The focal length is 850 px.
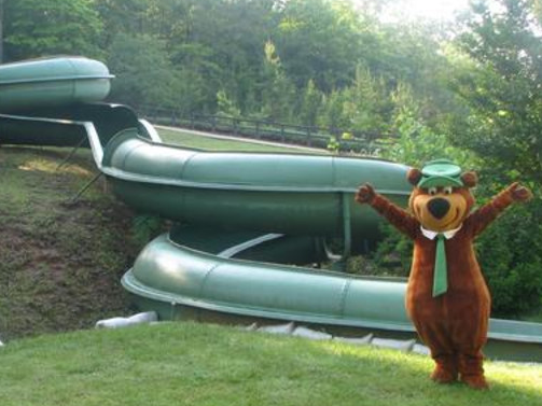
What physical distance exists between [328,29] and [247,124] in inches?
758

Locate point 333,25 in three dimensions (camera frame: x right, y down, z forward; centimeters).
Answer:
(409, -1170, 5610)

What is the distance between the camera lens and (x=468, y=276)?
24.4ft

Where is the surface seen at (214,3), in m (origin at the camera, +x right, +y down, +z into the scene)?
(-3.44, -12.24, 51.83)

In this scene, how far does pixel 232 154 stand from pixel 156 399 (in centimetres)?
804

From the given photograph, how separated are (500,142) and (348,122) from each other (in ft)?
75.9

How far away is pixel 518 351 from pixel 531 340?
0.70 ft

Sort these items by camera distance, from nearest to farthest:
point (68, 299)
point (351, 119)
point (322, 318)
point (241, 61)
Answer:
point (322, 318) → point (68, 299) → point (351, 119) → point (241, 61)

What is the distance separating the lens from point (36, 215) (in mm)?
16698

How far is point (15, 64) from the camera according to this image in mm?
21324

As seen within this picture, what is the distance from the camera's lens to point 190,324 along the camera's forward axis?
10587 millimetres

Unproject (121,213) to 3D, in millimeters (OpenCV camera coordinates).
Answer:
(-3211, 232, 18025)

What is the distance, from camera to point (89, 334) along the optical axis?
10376mm

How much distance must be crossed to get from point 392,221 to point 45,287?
28.0ft

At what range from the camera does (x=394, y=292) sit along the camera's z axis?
11.2 metres

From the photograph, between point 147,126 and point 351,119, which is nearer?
point 147,126

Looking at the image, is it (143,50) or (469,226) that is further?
(143,50)

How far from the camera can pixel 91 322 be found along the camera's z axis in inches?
551

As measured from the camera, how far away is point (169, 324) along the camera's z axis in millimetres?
10616

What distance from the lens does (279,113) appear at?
42.1 meters

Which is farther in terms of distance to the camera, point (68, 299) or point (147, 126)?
point (147, 126)

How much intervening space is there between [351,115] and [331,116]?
1.10 metres

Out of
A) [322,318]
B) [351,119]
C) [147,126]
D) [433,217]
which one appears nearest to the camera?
[433,217]
